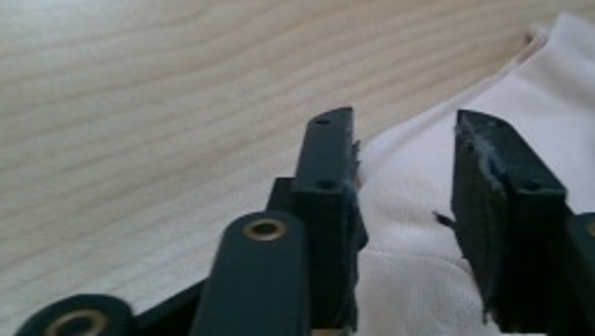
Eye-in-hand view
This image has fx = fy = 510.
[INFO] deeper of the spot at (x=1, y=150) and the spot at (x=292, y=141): spot at (x=292, y=141)
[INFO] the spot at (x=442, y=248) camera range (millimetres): 125
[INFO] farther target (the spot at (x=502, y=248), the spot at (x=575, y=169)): spot at (x=575, y=169)
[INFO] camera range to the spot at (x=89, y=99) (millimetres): 137
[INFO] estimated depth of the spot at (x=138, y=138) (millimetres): 134
